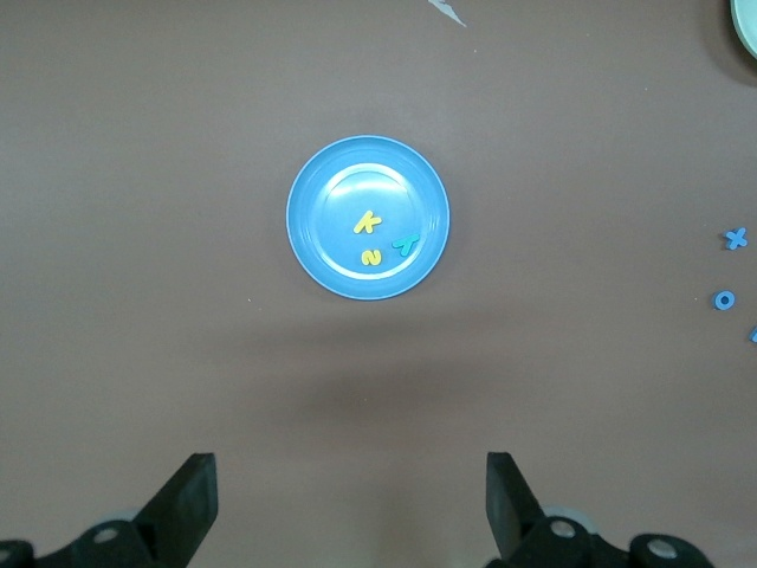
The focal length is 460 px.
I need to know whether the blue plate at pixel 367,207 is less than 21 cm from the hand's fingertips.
no
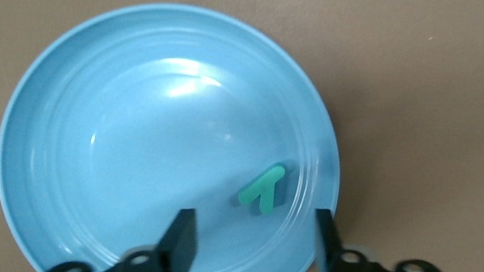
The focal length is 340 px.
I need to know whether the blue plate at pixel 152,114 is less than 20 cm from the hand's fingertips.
yes
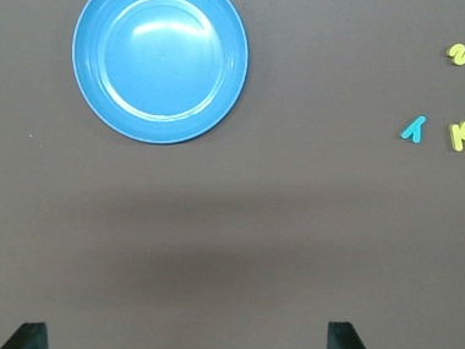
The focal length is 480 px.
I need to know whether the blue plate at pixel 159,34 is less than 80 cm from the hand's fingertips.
yes
